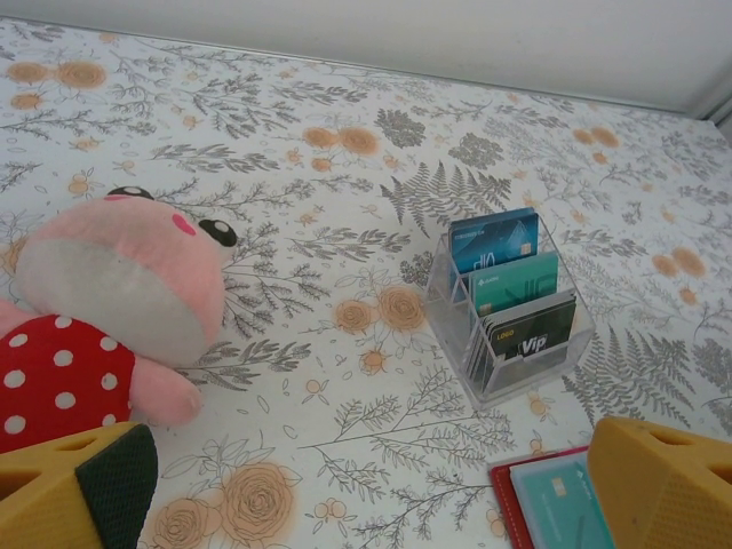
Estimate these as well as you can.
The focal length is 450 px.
Give me the position of the teal credit card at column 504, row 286, taking the gripper's closed fingertip point as the reference, in inches along the camera axes (x right, y down, z forward).
Answer: (4.1, -1.0, 9.5)
xyz of the pink plush toy relative to the camera, in inches, axes x right, y down, z forward.
Answer: (-4.8, 0.1, 9.0)
